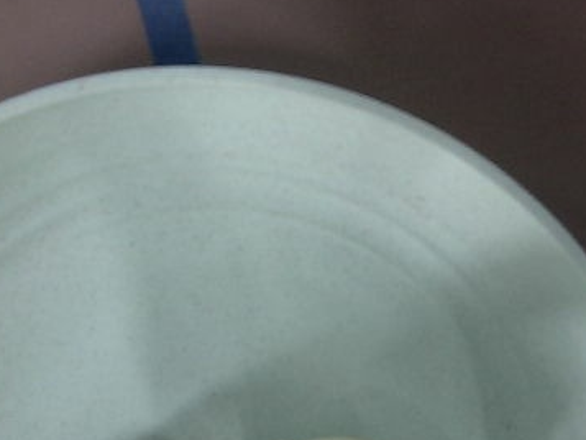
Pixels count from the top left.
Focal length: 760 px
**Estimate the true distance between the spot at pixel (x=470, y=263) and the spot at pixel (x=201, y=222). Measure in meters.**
0.061 meters.

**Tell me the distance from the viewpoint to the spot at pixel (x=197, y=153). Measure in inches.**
6.5 inches.

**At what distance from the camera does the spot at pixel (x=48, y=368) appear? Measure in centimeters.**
18.0 centimeters.

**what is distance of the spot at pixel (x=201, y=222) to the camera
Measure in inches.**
6.8 inches.

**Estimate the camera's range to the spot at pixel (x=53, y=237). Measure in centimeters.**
17.3 centimeters.

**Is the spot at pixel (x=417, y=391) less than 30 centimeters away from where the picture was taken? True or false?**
True.

